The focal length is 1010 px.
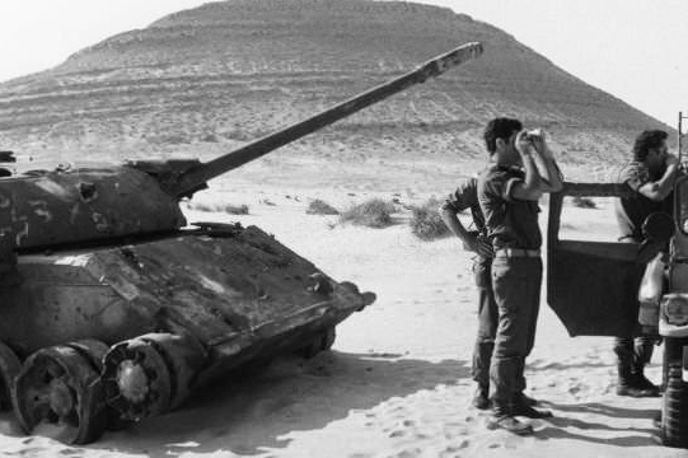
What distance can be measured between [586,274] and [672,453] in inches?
56.0

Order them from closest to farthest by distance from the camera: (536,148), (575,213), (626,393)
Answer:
(536,148)
(626,393)
(575,213)

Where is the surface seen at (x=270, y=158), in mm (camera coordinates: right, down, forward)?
(-2831, -2715, 38940)

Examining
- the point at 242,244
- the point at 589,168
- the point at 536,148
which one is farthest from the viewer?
the point at 589,168

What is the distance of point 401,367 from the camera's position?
888 centimetres

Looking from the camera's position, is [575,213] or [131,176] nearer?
[131,176]

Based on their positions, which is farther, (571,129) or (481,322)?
(571,129)

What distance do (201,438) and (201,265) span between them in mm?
1690

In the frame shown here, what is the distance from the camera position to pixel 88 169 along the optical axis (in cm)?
854

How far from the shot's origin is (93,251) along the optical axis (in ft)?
24.7

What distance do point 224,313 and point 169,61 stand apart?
5501cm

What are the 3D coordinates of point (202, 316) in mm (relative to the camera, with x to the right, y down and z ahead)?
(-1008, 622, 7247)

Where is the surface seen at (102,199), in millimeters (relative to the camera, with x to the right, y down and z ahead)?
(-1972, -244, 8298)

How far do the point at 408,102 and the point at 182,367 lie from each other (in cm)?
4654

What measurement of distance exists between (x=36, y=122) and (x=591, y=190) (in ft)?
142

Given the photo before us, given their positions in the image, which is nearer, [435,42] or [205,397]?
[205,397]

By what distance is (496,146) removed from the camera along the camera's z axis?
672 centimetres

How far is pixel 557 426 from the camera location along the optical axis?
21.6ft

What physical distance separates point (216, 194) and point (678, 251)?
21.7m

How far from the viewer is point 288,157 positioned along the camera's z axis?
40.1 meters

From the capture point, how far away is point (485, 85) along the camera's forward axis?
58169 mm

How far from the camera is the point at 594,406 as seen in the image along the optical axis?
718cm

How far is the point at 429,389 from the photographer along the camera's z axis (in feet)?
25.7
